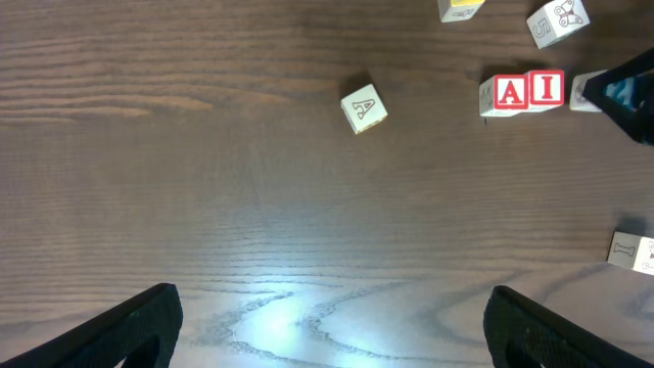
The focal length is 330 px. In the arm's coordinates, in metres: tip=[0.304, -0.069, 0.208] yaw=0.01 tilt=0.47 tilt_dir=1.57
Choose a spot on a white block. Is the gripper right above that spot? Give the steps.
White block: at (632, 246)
Where the gripper would land: (327, 222)
Offset right in the picture ~ 0.267 m
Offset up in the picture ~ -0.017 m
Picture right, in the arm's axes = (cos(yaw), sin(yaw)) = (cos(0.01), sin(0.01)) = (1.000, 0.010)
Picture up, in the arm's axes = (-sin(yaw), cos(yaw)) = (-0.010, 1.000)
Move = offset right * picture right + offset up * picture up = 0.267 * (1.000, 0.010) + (-0.017) * (-0.010, 1.000) = (0.267, -0.014) m
Goal = tip + move = (0.304, -0.069) + (0.267, -0.014) = (0.571, -0.083) m
Length of the move = sqrt(0.267**2 + (-0.014)**2) = 0.267 m
Lined up (within 0.02 m)? 0.267 >= 0.02, so no
